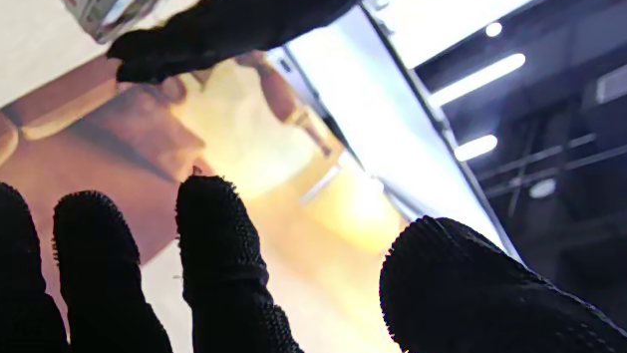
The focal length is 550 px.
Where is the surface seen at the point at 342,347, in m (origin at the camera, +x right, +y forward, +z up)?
(0.053, 1.094, -0.338)

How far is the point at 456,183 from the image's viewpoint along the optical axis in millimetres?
1353

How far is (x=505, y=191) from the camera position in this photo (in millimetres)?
3614

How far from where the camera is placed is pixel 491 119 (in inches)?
150.10

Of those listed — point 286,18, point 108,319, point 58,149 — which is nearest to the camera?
point 108,319

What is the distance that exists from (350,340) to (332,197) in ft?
1.034

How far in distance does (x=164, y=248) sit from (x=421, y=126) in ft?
2.170

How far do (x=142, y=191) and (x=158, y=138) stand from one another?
11.9cm

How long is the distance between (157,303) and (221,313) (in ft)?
2.629

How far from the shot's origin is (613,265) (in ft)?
10.569

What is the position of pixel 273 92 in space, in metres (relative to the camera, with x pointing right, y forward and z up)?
(-0.095, 1.245, 0.186)

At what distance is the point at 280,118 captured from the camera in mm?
1231

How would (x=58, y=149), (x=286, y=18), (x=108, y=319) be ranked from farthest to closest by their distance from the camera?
(x=58, y=149) > (x=286, y=18) > (x=108, y=319)

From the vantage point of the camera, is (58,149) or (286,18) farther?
(58,149)

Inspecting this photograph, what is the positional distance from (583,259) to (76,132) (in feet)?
10.115

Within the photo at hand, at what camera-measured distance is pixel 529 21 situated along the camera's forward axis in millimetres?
3868

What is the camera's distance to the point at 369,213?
4.357 feet

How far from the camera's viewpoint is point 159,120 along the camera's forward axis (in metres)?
0.990

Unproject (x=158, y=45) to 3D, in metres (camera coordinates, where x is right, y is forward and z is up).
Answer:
(-0.096, 0.334, 0.082)

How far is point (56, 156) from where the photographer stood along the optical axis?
32.04 inches

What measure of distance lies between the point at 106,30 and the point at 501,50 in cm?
385.7
